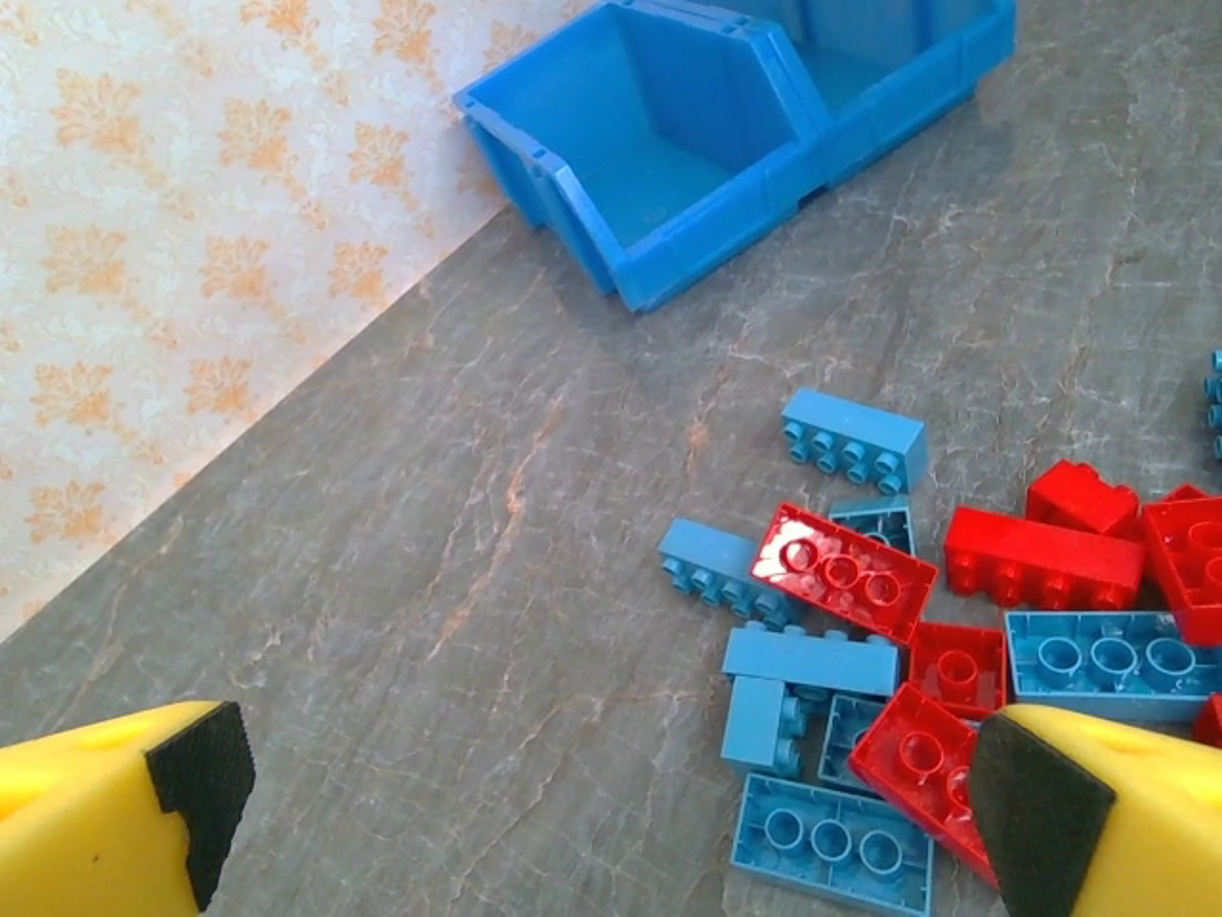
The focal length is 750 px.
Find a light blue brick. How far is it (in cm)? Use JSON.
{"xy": [707, 562], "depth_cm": 32.6}
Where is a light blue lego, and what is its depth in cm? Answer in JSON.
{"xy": [833, 845], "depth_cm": 25.4}
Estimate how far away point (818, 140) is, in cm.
45.4
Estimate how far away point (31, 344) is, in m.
0.503
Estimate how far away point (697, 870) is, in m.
0.281
